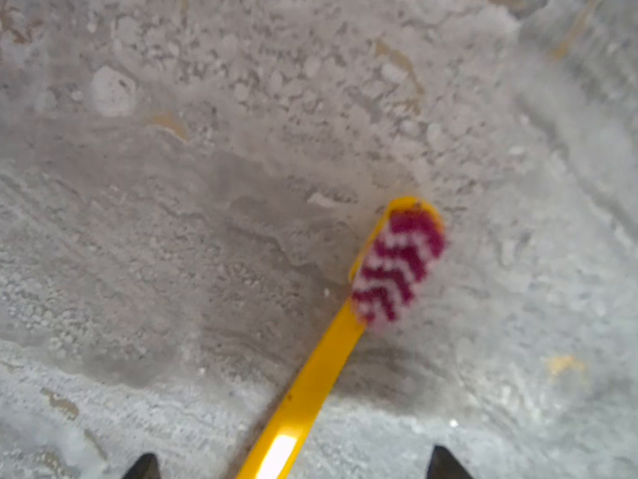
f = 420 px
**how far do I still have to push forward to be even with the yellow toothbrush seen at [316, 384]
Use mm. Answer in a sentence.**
Projected onto the approach axis, the distance from the fingertips to the yellow toothbrush seen at [316, 384] comes to 12 mm.

